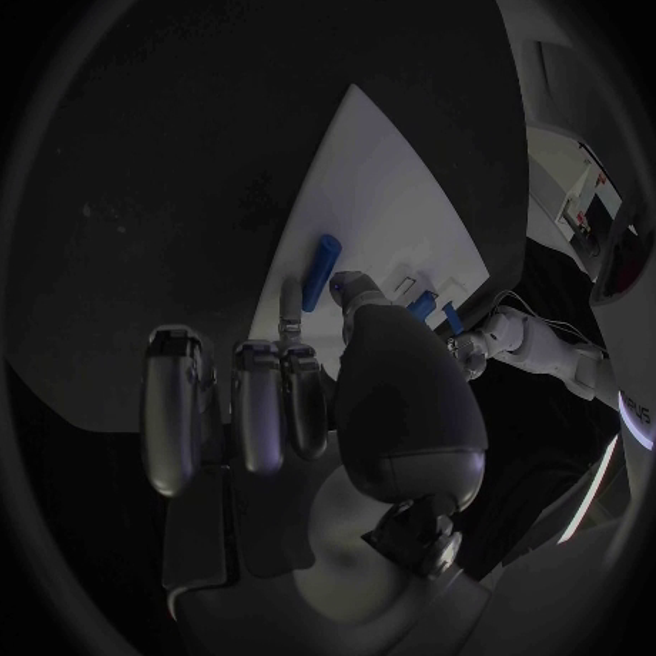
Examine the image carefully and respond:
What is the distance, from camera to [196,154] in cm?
6.3

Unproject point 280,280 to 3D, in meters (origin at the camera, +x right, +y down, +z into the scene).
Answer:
(-0.036, -0.029, 0.141)

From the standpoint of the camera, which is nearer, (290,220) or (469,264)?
(290,220)

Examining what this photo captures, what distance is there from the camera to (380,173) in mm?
101

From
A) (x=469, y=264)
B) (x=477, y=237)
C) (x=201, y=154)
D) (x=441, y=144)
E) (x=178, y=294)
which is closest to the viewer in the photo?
(x=201, y=154)

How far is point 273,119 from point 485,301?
0.651m

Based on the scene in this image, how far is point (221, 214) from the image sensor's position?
92 mm

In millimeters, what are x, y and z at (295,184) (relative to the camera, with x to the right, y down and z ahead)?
(-18, -64, 95)

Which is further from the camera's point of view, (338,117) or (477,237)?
(477,237)

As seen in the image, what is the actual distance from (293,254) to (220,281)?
57 millimetres

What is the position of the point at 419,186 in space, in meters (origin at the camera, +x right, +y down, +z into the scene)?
(0.067, -0.082, 0.115)

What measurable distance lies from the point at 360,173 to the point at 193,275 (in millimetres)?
123

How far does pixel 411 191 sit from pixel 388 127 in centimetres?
4.8

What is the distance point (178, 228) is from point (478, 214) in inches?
10.66

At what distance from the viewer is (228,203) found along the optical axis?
8.9cm

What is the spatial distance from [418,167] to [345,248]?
71mm

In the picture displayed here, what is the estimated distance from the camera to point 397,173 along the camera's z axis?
0.340ft

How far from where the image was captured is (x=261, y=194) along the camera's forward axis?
3.65 inches

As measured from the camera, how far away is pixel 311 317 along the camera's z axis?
0.186 metres

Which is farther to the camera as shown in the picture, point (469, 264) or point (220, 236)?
point (469, 264)

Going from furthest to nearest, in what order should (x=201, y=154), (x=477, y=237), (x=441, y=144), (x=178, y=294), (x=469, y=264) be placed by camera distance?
1. (x=469, y=264)
2. (x=477, y=237)
3. (x=178, y=294)
4. (x=441, y=144)
5. (x=201, y=154)

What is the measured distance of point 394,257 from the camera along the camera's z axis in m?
0.163

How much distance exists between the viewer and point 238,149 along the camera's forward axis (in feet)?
0.229
